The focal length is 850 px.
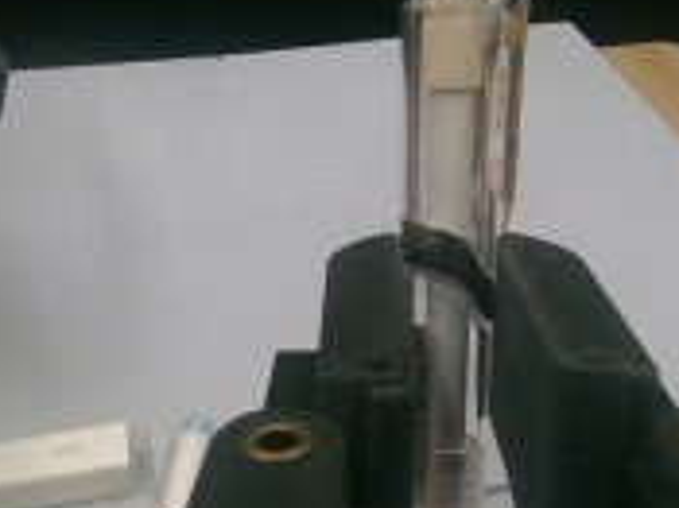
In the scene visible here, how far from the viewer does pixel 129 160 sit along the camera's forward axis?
0.445 metres

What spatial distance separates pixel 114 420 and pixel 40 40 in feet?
1.663

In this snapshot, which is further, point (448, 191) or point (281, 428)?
point (448, 191)

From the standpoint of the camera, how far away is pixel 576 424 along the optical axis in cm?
7.4

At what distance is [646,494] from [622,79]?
51.7 cm

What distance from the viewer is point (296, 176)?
0.445m

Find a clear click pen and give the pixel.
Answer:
(467, 79)

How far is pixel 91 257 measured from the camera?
0.390 meters

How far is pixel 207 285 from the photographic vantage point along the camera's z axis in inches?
15.04

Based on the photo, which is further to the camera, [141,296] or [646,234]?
[646,234]

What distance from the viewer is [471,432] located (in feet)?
0.325

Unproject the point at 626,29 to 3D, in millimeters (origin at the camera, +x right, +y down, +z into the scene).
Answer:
(413, -324, 1201)

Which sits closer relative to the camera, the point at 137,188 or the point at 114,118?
the point at 137,188

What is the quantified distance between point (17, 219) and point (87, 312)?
2.93 inches

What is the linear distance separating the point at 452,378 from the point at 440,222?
1.8 cm

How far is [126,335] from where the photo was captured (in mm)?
357

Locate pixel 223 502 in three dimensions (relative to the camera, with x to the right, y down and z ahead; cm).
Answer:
(-0.8, 1.8, 6.2)

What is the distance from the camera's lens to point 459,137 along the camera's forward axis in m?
0.093
